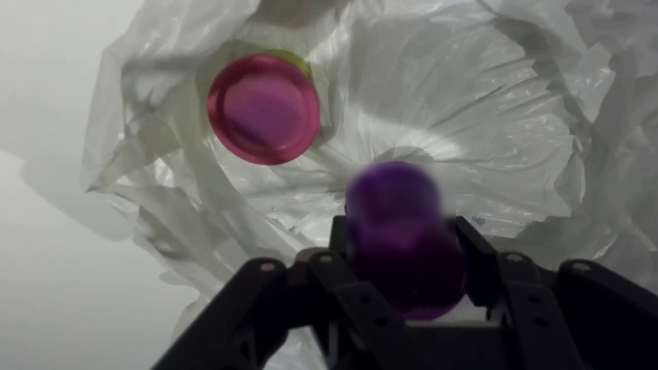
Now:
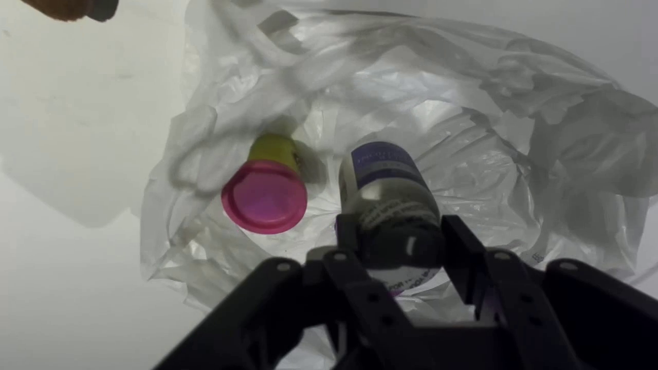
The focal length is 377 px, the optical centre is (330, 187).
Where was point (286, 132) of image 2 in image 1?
[301, 50]
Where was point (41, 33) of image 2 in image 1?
out of view
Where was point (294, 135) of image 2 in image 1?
[311, 56]
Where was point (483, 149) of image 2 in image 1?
[539, 112]
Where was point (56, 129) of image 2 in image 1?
out of view
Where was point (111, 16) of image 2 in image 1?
out of view
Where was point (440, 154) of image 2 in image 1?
[485, 111]
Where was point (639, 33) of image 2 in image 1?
out of view
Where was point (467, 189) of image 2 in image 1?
[507, 162]
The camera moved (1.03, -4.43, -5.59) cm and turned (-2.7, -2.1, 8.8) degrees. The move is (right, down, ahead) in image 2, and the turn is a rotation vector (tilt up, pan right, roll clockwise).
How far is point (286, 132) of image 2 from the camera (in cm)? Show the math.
Same point in image 1: (301, 50)
Lens distortion: small
Without the rotation = (301, 50) rotated by (2.7, 2.1, -8.8) degrees = (292, 35)
Disparity in y = 35 - 132 = -97 px
Pixels from centre = 35 - 187 = -152 px
Depth = (focal length * move down - pixels from centre * move ahead) / disparity = (377 * (-4.43) - (-152) * (-5.59)) / (-97) = (-1670.11 - 849.68) / (-97) = -2519.79 / (-97) = 26.0 cm
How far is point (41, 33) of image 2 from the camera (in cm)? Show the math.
Same point in image 1: out of view, so can't triangulate
Depth by eye ≈ 22.7 cm
